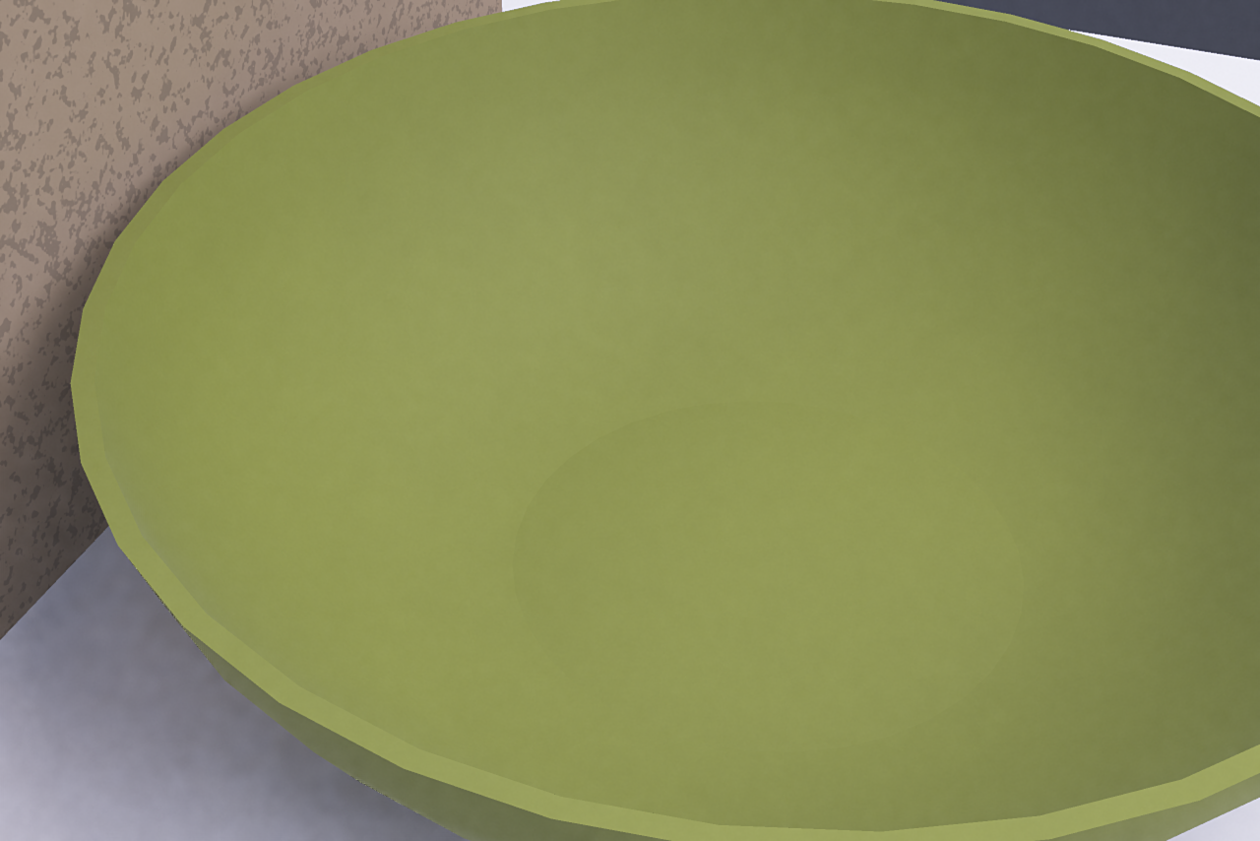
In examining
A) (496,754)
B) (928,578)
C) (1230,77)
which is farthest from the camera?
(1230,77)

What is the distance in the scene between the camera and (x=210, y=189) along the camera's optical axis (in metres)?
0.29

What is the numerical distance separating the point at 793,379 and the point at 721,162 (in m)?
0.04

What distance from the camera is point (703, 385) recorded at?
12.81 inches

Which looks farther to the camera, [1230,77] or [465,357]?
[1230,77]

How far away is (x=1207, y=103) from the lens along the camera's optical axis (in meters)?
0.31

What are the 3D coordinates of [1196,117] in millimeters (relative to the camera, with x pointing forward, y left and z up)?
(309, -93, 50)

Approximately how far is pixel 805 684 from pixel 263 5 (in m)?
0.14

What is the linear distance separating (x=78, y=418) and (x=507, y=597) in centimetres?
7.4

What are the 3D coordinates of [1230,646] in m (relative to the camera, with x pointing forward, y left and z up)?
(0.260, -0.083, -0.031)

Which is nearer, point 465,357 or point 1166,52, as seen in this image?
point 465,357

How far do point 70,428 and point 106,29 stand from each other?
6.1 cm

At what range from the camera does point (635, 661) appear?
275 mm

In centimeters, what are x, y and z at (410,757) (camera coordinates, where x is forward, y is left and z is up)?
(19.6, 2.3, -3.5)

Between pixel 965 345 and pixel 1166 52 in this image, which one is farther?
pixel 1166 52

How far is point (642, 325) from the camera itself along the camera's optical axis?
0.33m

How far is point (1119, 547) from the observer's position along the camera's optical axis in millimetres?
291

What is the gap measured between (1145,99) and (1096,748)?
0.386 feet

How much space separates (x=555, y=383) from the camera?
1.060 ft

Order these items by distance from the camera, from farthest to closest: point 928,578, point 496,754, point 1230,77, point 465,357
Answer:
point 1230,77 > point 465,357 > point 928,578 > point 496,754

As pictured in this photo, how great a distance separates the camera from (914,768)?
0.26 m

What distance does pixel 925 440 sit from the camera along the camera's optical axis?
315 mm

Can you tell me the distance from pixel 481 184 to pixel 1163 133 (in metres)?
0.12
